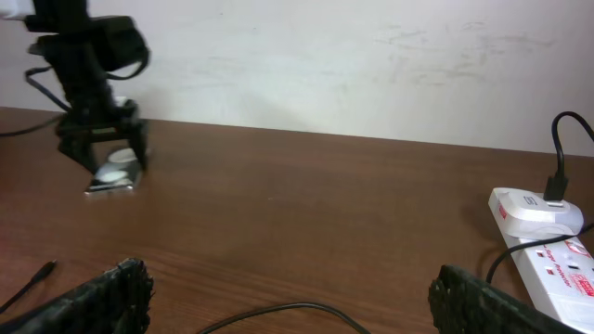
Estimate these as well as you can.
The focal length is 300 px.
If this photo were mirrored horizontally, on which side of the white adapter at pixel (536, 209) would the gripper appear, left or right? -> Right.
Sideways bump of the white adapter at pixel (536, 209) with the gripper: leading edge is right or left, camera view? -> Right.
If pixel rows were numbered from the bottom of the photo upward, which of the white adapter at pixel (536, 209) or the socket at pixel (557, 264) would sit on a lower-numbered row? -> The socket.
